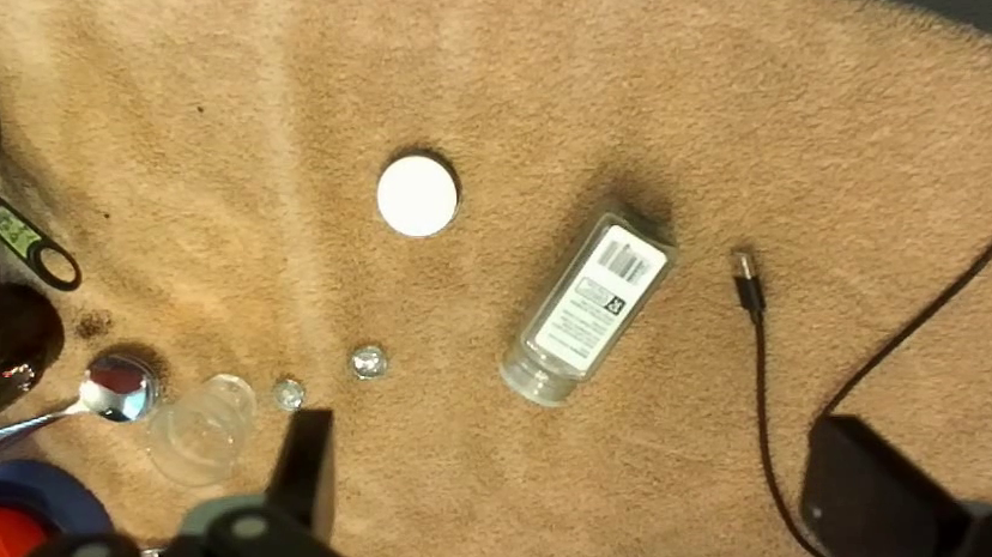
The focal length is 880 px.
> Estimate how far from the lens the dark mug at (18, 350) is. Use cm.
~50.0 cm
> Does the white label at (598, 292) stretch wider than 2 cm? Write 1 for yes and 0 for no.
1
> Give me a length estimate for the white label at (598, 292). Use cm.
~7.1 cm
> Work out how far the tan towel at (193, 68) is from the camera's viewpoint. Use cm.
~46.9 cm
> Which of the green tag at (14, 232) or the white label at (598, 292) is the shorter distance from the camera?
the white label
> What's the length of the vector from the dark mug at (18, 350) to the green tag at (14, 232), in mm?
~67 mm
